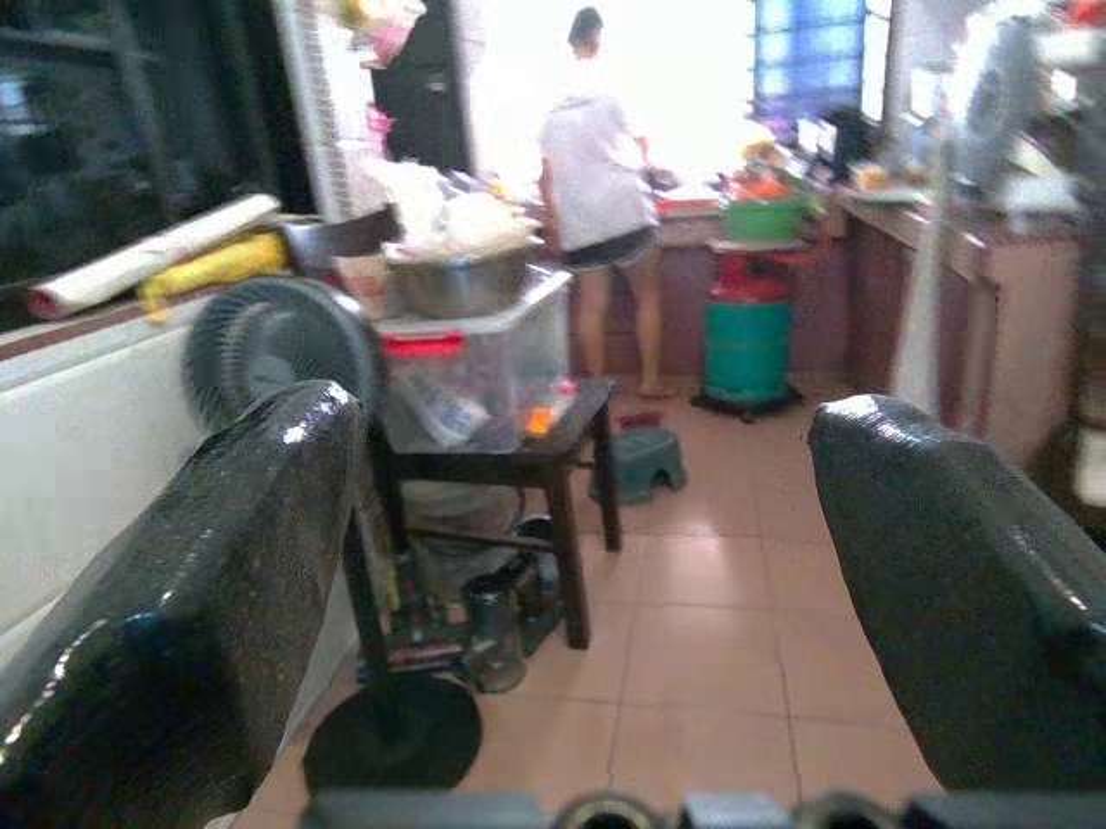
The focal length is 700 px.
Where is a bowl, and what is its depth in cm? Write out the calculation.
Position in the image: (458, 285)
Endpoints: (399, 291), (526, 275)
Size in pixels = √((526 - 399)² + (291 - 275)²) = 128 px
Physical size ≈ 21.3 cm
Distance from the camera = focal length × physical size / size in pixels = 700 × 21.3 / 128 = 116.5 cm
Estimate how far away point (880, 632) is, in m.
0.08
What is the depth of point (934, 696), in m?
0.07
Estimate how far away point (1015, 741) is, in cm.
6.4
